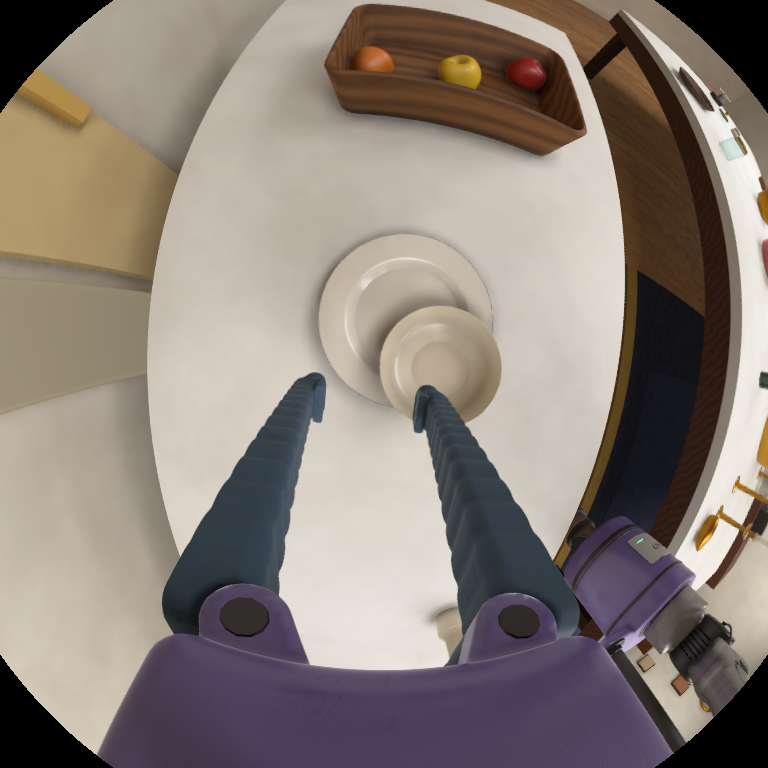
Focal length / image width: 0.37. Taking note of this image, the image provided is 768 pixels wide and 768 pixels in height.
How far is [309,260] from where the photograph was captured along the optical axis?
16.60 inches

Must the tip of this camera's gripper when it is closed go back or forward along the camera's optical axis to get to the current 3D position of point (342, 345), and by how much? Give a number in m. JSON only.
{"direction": "forward", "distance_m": 0.129}

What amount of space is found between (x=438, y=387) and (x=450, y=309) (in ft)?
0.40

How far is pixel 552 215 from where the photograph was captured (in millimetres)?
422

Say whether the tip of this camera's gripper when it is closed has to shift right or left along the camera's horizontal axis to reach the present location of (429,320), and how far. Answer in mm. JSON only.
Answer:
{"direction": "right", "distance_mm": 86}

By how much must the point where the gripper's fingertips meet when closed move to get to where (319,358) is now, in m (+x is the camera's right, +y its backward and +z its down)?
(-0.090, -0.148, -0.060)

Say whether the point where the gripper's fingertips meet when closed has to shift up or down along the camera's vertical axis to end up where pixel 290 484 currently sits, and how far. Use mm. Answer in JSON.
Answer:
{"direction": "down", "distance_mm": 26}

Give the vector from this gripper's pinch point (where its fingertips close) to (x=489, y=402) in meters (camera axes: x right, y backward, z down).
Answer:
(0.167, -0.086, 0.008)

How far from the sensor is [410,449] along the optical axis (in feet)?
1.59

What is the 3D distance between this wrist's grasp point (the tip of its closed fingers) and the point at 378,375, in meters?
0.15

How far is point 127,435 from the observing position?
71.6cm

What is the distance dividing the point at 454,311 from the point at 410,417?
16.9 cm

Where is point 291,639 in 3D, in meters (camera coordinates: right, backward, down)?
(-0.016, -0.032, 0.043)

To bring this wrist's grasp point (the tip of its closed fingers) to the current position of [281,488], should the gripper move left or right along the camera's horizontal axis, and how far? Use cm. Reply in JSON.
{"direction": "left", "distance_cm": 2.3}

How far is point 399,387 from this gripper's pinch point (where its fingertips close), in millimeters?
138

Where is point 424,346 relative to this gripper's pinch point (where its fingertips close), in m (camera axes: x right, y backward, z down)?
(0.079, -0.141, -0.078)

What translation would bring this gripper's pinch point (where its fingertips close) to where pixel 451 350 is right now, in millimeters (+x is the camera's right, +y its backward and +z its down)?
(122, -136, -72)

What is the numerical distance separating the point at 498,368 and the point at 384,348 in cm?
17.0

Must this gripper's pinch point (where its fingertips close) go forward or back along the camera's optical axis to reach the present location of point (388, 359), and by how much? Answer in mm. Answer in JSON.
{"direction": "forward", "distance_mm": 121}

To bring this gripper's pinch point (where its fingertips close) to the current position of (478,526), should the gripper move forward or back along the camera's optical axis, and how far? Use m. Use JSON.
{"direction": "back", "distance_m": 0.220}
